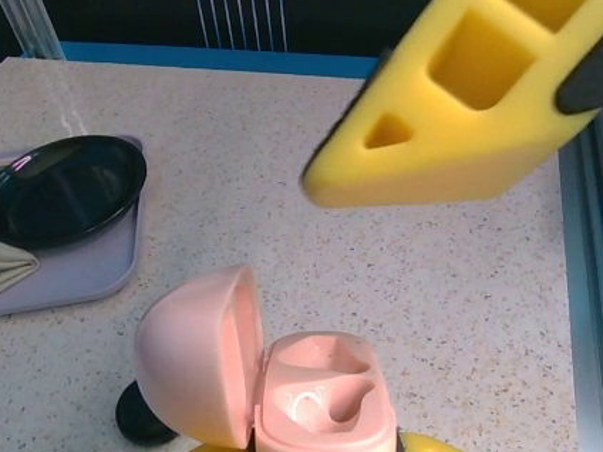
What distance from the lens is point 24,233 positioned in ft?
1.570

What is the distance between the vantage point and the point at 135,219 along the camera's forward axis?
1.638 ft

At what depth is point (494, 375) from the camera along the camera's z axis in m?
0.358

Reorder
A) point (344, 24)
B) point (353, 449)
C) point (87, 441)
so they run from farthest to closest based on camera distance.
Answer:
point (344, 24)
point (87, 441)
point (353, 449)

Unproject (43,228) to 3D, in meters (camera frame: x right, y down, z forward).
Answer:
(-0.223, 0.002, 0.484)

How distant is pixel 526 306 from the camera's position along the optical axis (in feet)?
1.301

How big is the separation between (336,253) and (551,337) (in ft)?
0.570

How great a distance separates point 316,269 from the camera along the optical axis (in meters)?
0.443

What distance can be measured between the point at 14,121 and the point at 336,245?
1.401ft

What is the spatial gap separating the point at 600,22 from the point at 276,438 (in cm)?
6.5

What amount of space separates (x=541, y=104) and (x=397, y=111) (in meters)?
0.018

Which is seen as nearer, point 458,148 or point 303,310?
point 458,148

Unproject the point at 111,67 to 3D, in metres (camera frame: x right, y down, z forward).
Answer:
(-0.241, -0.201, 0.727)

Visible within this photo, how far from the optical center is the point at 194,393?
0.074m

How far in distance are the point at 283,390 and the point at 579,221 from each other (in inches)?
17.67

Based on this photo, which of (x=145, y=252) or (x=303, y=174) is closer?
(x=303, y=174)

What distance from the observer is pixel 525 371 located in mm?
357

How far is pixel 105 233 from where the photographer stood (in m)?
0.489

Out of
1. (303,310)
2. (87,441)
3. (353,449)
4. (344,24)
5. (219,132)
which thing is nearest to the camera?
(353,449)

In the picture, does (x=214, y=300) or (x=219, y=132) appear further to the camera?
(x=219, y=132)

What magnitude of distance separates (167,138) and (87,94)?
15.6 cm

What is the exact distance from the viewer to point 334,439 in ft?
0.227

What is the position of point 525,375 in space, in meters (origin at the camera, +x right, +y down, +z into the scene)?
(0.149, 0.100, 0.356)
